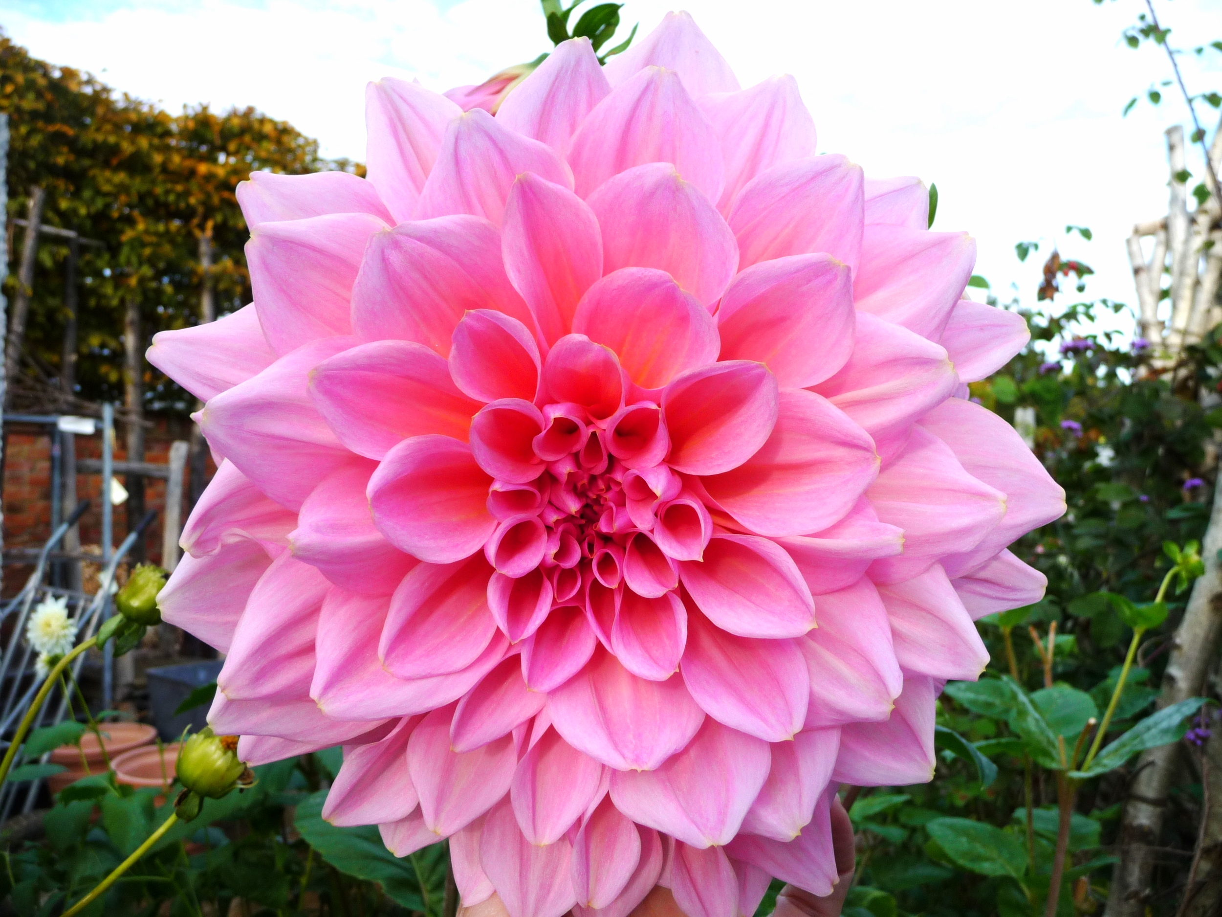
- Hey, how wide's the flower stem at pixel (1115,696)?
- 5 millimeters
